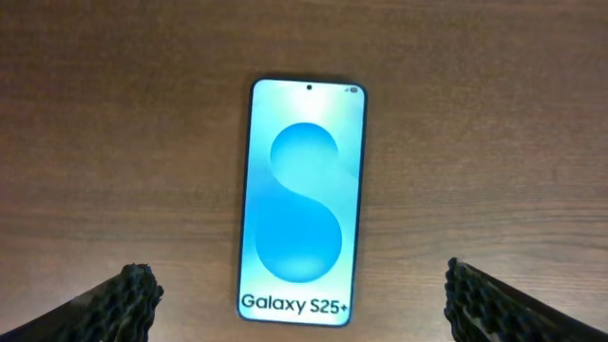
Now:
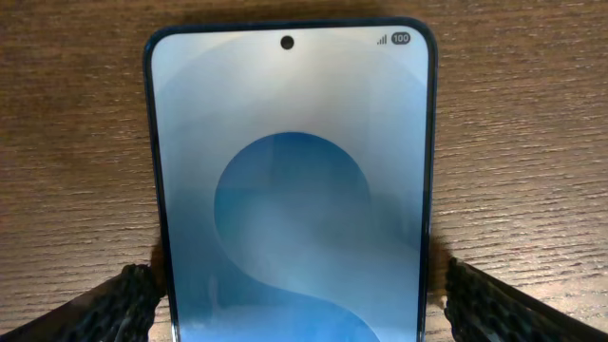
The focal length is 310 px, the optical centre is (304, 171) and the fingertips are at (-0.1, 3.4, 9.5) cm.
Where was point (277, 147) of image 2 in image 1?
[301, 128]
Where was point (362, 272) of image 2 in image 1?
[331, 186]
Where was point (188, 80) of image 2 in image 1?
[268, 98]
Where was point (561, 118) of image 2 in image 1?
[422, 130]
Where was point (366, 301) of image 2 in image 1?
[331, 200]
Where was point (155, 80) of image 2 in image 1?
[254, 97]
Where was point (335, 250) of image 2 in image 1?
[320, 174]
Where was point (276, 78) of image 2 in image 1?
[303, 101]
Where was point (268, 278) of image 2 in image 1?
[289, 186]
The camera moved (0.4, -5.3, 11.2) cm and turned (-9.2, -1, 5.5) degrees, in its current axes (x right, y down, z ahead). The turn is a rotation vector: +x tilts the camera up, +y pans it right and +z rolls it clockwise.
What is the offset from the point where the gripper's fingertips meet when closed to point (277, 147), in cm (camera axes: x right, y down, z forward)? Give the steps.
Same point in image 1: (301, 128)
Lens distortion: small
Without the rotation = (301, 128) rotated by (9.2, 1, -5.5) degrees = (300, 76)
Shift in y = 76 - 147 = -71 px
Pixels from centre = 76 - 171 = -95 px
Depth = (focal length * move down - pixels from centre * move ahead) / shift = (310 * (-5.3) - (-95) * 11.2) / (-71) = (-1643 - (-1064)) / (-71) = -579 / (-71) = 8.2 cm
Right of the camera = (x - centre x) * depth / focal length = (277 - 304) * 8.2 / 310 = -0.7 cm
Down from the camera = (y - centre y) * depth / focal length = (147 - 171) * 8.2 / 310 = -0.6 cm
From the fingertips = (right, down, depth) - fingertips = (-0.7, -0.6, 8.2) - (-0.1, 3.4, 9.5) = (-0.6, -4.0, -1.3) cm
If I closed now, would that point be between the fingertips? no
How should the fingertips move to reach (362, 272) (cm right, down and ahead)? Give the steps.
Same point in image 1: (331, 186)
Lens distortion: small
Without the rotation = (331, 186) rotated by (9.2, 1, -5.5) degrees = (336, 133)
Shift in y = 133 - 272 = -139 px
Pixels from centre = 133 - 171 = -38 px
Depth = (focal length * move down - pixels from centre * move ahead) / shift = (310 * (-5.3) - (-38) * 11.2) / (-139) = (-1643 - (-425.6)) / (-139) = -1217.4 / (-139) = 8.8 cm
Right of the camera = (x - centre x) * depth / focal length = (362 - 304) * 8.8 / 310 = 1.6 cm
Down from the camera = (y - centre y) * depth / focal length = (272 - 171) * 8.8 / 310 = 2.9 cm
From the fingertips = (right, down, depth) - fingertips = (1.6, 2.9, 8.8) - (-0.1, 3.4, 9.5) = (1.7, -0.5, -0.7) cm
If I closed now, would that point be between the fingertips? yes
